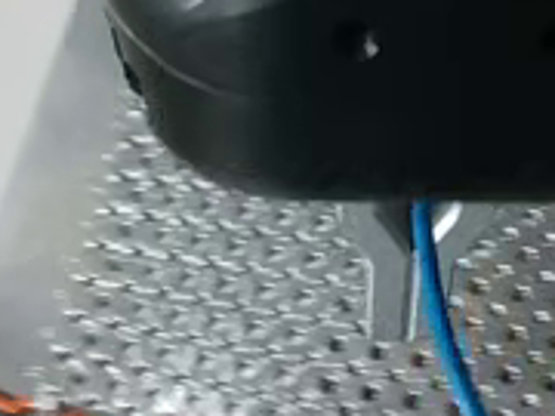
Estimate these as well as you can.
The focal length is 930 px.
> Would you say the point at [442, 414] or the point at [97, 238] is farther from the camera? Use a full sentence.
Between the point at [442, 414] and the point at [97, 238], the more distant from the lens is the point at [97, 238].
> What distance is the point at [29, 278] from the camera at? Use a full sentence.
The point at [29, 278] lies at roughly 48.3 cm from the camera.
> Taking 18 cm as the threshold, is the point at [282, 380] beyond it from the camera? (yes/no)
Yes
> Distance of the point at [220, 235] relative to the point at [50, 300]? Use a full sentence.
The straight-line distance between the point at [50, 300] and the point at [220, 235] is 9.1 cm.
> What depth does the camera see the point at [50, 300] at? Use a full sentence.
The range from the camera to the point at [50, 300] is 47.5 cm.
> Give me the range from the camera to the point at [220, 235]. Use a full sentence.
From the lens, the point at [220, 235] is about 47.3 cm away.
